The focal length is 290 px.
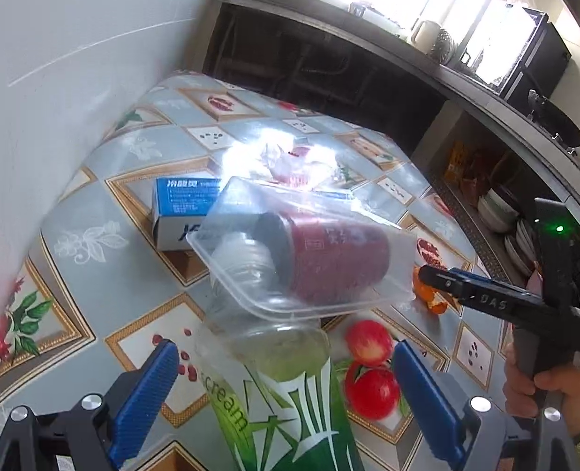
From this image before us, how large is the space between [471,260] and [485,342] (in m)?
0.157

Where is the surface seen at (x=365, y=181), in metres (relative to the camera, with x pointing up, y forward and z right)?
(0.085, 0.429, 0.116)

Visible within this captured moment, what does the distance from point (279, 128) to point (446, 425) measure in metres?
0.467

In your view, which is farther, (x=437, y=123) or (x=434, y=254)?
(x=437, y=123)

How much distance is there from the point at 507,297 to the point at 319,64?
54.65 inches

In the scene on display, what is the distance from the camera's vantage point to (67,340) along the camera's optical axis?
0.402ft

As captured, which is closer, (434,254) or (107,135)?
(107,135)

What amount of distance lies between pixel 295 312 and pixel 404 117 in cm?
152.6

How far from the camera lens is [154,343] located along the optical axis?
151mm

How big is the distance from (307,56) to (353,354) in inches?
54.79

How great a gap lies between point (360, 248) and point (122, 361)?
0.168 meters

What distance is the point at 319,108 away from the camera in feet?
4.568

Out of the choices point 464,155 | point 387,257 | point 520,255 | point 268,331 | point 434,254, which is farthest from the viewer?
point 464,155

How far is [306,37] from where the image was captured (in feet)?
3.231

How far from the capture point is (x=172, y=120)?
1.145 feet

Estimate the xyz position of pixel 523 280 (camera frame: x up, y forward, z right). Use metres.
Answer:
(-0.122, 0.729, 0.794)

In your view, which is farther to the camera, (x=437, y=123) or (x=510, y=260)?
(x=437, y=123)

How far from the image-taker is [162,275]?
0.188 m

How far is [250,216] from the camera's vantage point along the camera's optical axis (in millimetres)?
173

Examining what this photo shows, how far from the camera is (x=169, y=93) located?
1.359 ft

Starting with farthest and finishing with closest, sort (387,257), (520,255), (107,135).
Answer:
(520,255)
(107,135)
(387,257)

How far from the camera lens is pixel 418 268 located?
1.016 ft

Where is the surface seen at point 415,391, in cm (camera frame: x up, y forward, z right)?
(-5.4, 8.5, 4.6)
